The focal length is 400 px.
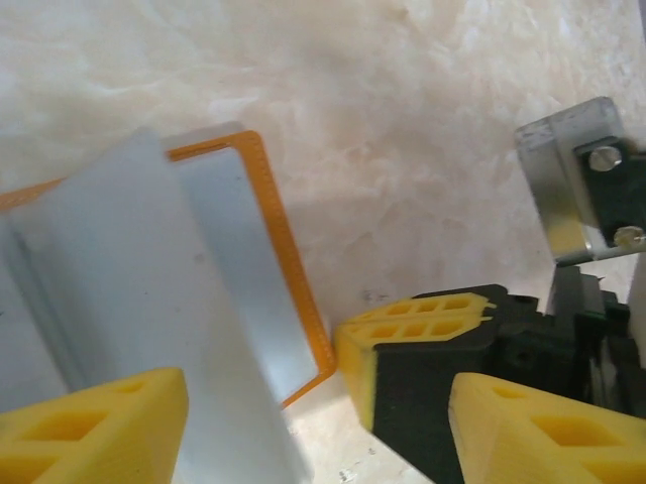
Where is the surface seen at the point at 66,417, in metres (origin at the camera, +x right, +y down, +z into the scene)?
(-0.045, 0.031, 0.071)

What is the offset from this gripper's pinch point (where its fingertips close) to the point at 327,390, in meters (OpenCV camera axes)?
(0.004, 0.028, 0.075)

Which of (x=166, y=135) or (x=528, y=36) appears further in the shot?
(x=528, y=36)

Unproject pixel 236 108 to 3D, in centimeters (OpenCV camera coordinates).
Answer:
(-3.2, -5.4, 15.7)

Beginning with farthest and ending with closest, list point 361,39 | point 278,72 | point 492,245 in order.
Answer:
point 492,245
point 361,39
point 278,72

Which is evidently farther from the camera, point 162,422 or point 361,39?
point 361,39

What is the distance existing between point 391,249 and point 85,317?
0.438 ft

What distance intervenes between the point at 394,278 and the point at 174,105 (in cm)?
12.4

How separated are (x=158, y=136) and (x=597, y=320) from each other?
0.516 ft

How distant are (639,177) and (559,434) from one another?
6.0 cm

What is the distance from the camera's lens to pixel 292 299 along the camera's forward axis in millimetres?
153

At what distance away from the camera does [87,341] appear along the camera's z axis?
11.4 centimetres

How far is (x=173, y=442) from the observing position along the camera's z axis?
0.086m

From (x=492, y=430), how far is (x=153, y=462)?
0.214ft

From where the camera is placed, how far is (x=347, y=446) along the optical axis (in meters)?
0.173

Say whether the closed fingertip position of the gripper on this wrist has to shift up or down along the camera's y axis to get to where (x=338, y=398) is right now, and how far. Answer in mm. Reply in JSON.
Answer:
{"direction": "down", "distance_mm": 32}

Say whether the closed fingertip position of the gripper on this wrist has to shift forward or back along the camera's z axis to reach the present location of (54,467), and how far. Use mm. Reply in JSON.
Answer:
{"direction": "back", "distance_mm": 40}

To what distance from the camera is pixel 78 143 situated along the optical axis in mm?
126

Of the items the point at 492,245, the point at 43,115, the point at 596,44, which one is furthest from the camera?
the point at 596,44

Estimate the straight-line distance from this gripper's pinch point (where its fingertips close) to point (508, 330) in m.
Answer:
0.063

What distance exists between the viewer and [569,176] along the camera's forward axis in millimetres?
97

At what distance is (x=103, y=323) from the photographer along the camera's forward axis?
0.113m

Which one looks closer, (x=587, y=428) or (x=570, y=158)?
(x=587, y=428)

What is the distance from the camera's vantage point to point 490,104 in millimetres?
253

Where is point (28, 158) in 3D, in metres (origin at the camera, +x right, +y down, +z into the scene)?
(-0.087, -0.026, 0.118)

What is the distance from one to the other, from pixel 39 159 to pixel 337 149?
0.115 m

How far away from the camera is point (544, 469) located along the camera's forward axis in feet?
0.188
